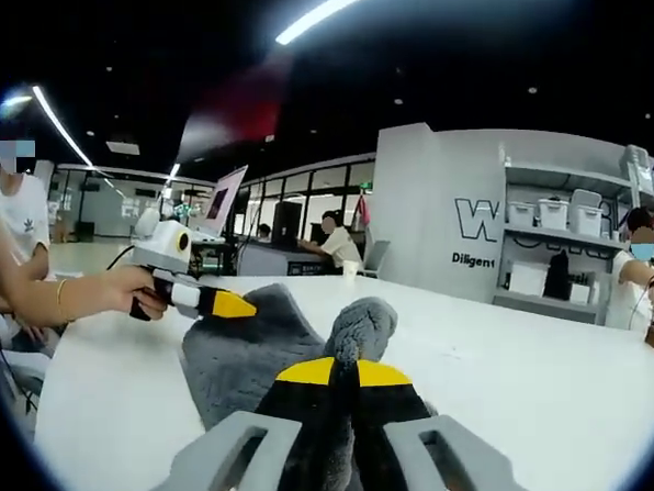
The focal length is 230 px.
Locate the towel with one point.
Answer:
(249, 352)

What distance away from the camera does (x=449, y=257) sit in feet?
7.945

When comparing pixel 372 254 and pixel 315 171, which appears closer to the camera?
pixel 372 254

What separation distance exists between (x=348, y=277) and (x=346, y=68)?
2.234m

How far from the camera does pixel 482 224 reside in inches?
85.42

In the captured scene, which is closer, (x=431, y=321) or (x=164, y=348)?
(x=164, y=348)

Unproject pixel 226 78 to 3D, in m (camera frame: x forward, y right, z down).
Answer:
(0.727, -0.431, -0.708)

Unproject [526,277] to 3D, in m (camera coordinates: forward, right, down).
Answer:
(1.483, 1.758, 0.265)

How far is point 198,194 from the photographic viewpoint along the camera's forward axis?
5546 millimetres

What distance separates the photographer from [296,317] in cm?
23.4

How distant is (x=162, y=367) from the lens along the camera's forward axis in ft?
0.649

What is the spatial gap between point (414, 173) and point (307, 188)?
2.763 m

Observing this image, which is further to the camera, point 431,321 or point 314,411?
point 431,321

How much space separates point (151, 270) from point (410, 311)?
2.047 feet

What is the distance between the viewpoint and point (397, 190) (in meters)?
2.760

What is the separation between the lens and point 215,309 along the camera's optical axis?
0.232 metres

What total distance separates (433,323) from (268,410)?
55.6 cm

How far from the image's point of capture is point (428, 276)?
256.8cm
